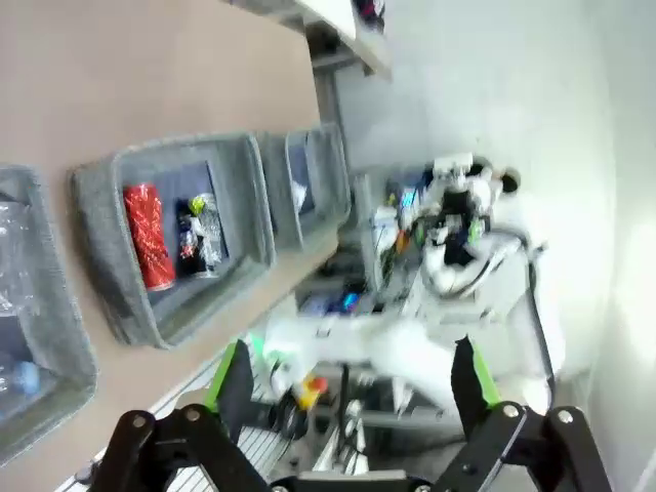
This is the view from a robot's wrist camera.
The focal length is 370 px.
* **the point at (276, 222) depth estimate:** 68 centimeters.
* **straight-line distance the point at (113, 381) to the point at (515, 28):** 373 centimeters.
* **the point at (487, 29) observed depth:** 278 centimeters.
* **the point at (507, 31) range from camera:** 271 centimeters.
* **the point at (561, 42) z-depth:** 255 centimeters.
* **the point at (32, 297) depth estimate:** 28 centimeters.
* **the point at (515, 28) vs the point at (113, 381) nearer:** The point at (113, 381).
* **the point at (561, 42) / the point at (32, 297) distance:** 384 centimeters.
